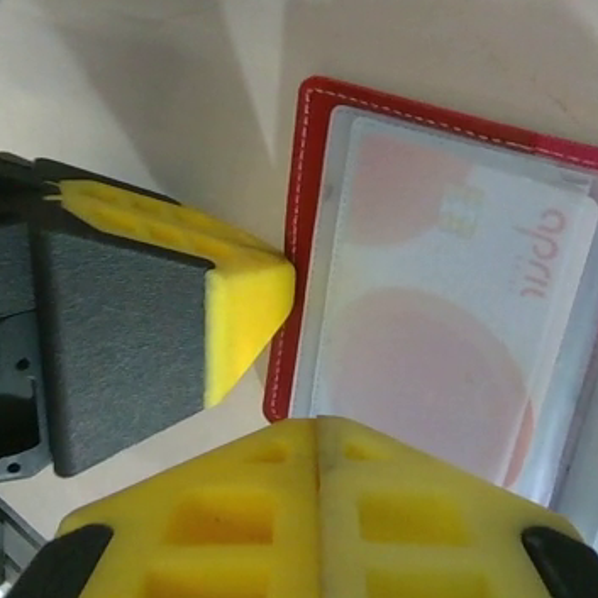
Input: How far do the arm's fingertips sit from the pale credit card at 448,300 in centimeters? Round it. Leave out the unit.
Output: 6
